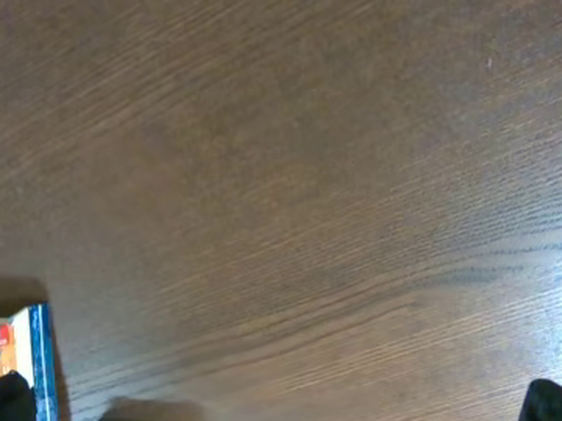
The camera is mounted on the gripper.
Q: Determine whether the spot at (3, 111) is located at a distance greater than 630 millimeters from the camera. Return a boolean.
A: False
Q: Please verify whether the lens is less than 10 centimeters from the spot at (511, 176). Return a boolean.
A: False
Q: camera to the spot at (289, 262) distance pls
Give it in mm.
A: 313 millimeters.
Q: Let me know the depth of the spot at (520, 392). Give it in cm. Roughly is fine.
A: 31 centimeters.
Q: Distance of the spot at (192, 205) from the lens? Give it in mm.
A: 314 millimeters.
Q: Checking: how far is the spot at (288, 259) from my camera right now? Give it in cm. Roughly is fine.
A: 31 centimeters.
